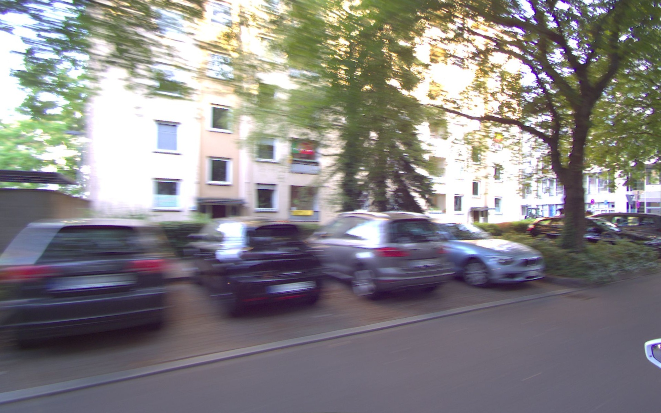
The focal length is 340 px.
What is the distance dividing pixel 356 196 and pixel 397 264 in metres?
11.6

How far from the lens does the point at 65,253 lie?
3644 mm

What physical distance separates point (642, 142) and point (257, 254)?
20.5 m

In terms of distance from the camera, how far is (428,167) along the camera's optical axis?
54.0 ft

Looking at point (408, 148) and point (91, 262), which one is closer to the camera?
point (91, 262)

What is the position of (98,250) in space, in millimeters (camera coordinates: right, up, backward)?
(-2593, -441, -3753)

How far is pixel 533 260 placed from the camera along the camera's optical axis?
721 centimetres

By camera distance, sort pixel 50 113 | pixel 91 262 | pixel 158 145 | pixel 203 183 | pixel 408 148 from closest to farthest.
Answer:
pixel 91 262 → pixel 50 113 → pixel 408 148 → pixel 158 145 → pixel 203 183

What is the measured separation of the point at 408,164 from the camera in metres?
17.0

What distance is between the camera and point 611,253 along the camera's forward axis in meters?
10.4

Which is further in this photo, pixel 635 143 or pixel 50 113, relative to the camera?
pixel 635 143

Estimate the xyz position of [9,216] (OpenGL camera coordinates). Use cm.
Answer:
(-752, -17, -786)

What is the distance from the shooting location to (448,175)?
89.4 feet

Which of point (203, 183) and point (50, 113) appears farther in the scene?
point (203, 183)

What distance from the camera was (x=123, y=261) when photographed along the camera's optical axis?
3.85m

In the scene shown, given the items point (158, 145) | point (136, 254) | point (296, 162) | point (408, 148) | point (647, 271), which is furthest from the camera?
point (296, 162)

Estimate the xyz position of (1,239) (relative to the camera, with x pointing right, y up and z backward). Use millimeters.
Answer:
(-7619, -673, -7781)

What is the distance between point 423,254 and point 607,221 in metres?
11.7

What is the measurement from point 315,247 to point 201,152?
14602 millimetres

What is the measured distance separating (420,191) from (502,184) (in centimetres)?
1796

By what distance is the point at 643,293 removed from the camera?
263 inches

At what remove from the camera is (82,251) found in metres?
3.72

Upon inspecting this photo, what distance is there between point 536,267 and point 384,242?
377 centimetres
